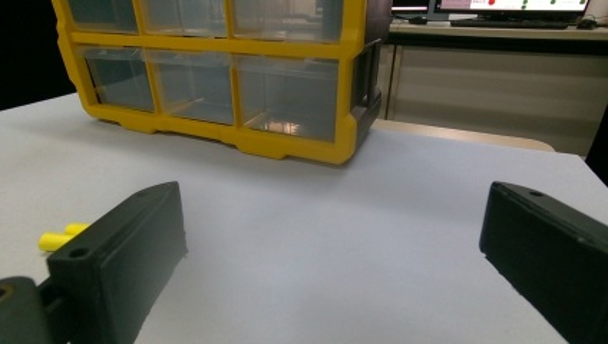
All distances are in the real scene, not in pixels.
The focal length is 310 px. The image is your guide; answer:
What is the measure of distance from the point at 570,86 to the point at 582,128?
184mm

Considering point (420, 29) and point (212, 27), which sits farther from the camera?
point (420, 29)

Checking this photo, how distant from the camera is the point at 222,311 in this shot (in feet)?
0.571

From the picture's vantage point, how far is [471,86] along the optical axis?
4.303 ft

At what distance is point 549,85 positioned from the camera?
3.945ft

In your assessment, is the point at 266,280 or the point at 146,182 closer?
the point at 266,280

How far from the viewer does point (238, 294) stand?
184 mm

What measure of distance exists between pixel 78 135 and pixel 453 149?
18.47 inches

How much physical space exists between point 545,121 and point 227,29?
1.435 m

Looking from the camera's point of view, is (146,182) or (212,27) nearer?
(146,182)

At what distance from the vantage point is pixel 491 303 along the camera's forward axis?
177 millimetres

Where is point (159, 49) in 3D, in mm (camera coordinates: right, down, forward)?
(-162, -140, 351)

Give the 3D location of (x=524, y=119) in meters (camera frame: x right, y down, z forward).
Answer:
(0.925, -0.221, 1.290)

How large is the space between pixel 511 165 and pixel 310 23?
0.828ft

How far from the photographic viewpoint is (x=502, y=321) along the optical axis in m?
0.167

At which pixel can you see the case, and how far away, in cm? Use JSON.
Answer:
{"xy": [217, 79], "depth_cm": 34.1}

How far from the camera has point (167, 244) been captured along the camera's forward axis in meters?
0.081

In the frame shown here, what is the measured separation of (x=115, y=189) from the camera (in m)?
0.284
